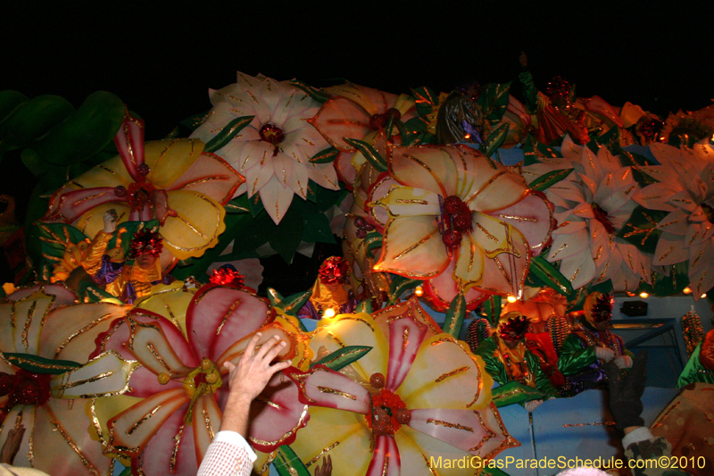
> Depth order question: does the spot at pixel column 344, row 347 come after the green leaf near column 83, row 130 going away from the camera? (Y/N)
N
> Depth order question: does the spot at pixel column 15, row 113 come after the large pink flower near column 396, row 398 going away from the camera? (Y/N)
Y
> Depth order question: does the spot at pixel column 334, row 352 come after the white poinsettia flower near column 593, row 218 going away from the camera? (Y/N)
N
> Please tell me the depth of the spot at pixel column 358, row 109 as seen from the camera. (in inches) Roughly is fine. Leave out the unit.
204
